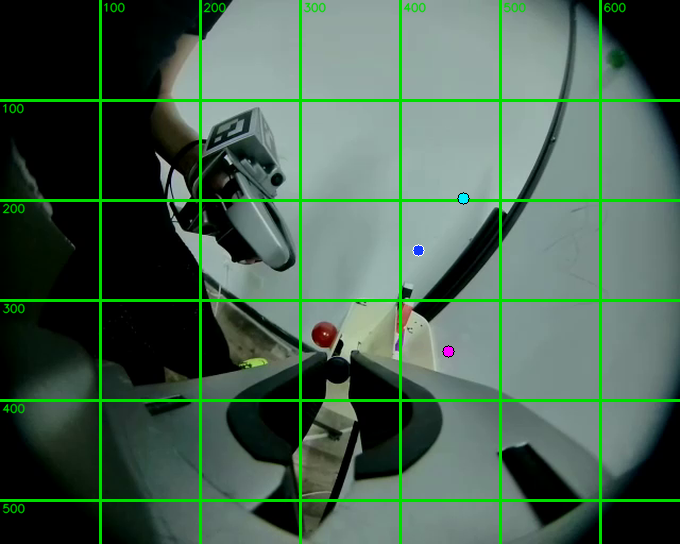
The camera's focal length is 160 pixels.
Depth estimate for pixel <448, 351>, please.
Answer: 13.0 centimeters
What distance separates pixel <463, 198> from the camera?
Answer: 45.6 centimeters
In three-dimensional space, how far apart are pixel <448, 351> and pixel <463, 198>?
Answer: 56.6 centimeters
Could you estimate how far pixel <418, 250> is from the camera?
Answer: 57.7 centimeters
